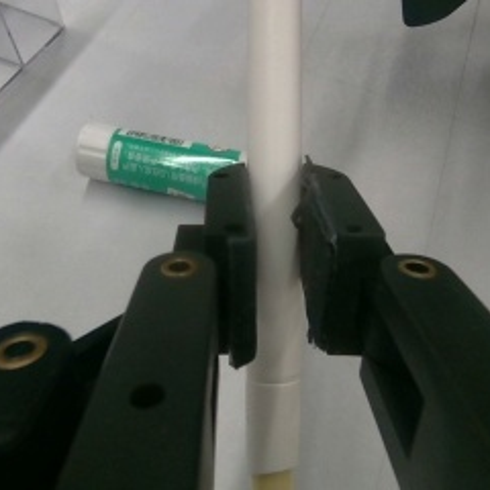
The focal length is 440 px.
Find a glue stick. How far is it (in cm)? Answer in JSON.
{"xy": [127, 158], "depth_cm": 18.9}
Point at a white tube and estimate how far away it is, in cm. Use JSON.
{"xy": [276, 331], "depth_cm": 9.4}
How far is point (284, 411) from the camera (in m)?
0.094
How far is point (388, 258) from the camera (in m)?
0.079
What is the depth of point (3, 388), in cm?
5.5
